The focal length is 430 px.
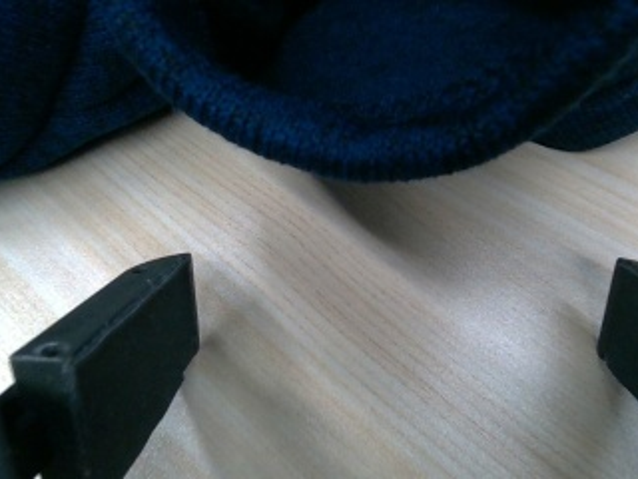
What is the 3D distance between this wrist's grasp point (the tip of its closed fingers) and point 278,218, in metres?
0.03

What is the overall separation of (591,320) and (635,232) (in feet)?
0.10

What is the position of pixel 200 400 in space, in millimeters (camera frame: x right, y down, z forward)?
(-27, 36, 100)

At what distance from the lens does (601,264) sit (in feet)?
0.35

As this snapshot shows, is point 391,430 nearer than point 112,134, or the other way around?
point 391,430

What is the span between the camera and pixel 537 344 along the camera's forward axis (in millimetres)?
98

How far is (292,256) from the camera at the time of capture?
114 mm

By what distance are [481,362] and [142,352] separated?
0.07 m

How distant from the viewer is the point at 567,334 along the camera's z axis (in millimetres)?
99

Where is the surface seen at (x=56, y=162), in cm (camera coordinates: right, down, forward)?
(-7.7, -2.3, 13.4)

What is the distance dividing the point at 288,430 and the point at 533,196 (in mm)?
88

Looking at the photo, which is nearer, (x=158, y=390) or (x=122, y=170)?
(x=158, y=390)

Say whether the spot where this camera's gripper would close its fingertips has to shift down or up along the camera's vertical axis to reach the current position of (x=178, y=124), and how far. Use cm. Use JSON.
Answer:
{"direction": "up", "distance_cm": 4.4}

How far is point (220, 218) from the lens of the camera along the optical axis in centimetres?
12.1

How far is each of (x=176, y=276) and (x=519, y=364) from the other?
77 mm

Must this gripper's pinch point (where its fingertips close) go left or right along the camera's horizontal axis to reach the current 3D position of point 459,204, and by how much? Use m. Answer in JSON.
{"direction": "right", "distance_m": 0.021}

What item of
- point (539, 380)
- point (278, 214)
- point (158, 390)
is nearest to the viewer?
point (158, 390)

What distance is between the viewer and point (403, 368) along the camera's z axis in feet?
0.33

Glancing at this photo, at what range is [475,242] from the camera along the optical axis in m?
0.11

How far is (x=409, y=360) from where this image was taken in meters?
0.10

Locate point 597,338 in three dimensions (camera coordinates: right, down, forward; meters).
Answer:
(0.066, 0.024, 0.098)

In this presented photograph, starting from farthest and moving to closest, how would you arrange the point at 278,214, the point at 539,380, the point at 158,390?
the point at 278,214 > the point at 539,380 > the point at 158,390

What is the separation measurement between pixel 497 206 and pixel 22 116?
12.8 cm

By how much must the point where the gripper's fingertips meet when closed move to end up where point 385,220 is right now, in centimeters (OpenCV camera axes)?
(0.0, -1.4, 0.5)

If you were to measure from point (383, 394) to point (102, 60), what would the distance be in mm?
112

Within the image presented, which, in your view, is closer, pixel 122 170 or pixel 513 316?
pixel 513 316

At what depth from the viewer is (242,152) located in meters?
0.13
